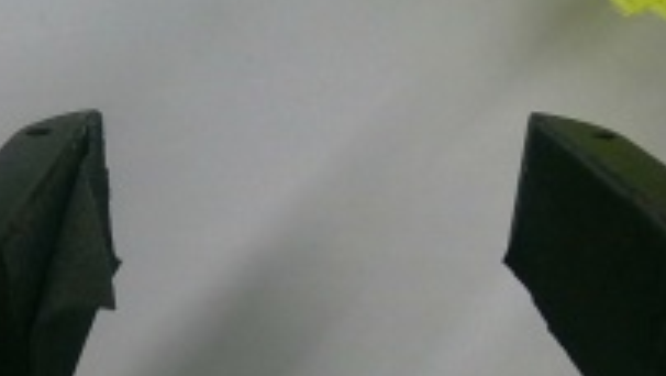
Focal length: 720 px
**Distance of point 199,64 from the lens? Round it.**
16 cm

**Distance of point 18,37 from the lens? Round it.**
15 cm

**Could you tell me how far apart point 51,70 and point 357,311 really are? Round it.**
8 cm

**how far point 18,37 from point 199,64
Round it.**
4 cm

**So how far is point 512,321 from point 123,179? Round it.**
9 cm

